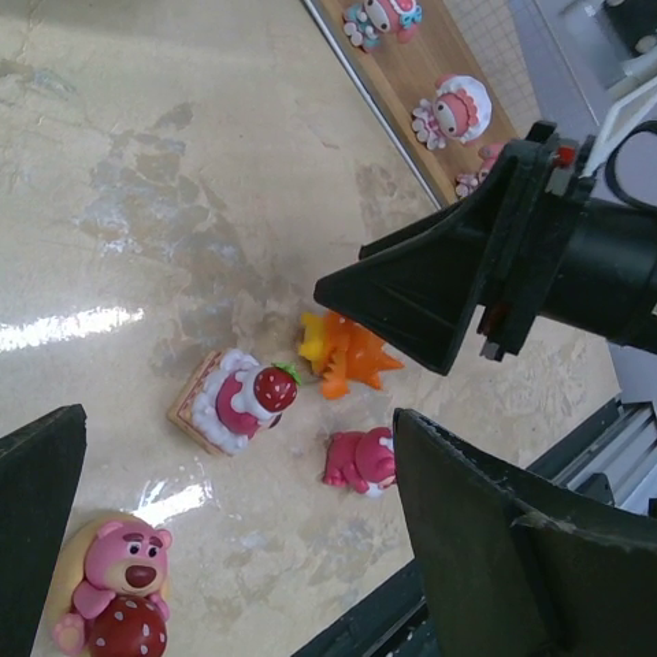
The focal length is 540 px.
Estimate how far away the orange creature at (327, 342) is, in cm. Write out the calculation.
Physical size ≈ 6.6 cm
Opposite edges: (301, 316), (371, 386)
Apparent size = √((371 − 301)² + (386 − 316)²) = 99 px
Distance from the camera = focal length × physical size ÷ apparent size = 540 × 6.6 ÷ 99 = 36.0 cm
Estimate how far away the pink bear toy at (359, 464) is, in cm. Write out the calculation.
Physical size ≈ 3.7 cm
Opposite edges: (359, 431), (359, 492)
Apparent size = 492 − 431 = 61 px
Distance from the camera = focal length × physical size ÷ apparent size = 540 × 3.7 ÷ 61 = 32.8 cm
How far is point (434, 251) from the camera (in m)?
0.232
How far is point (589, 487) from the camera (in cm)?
54.1
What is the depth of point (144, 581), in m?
0.227
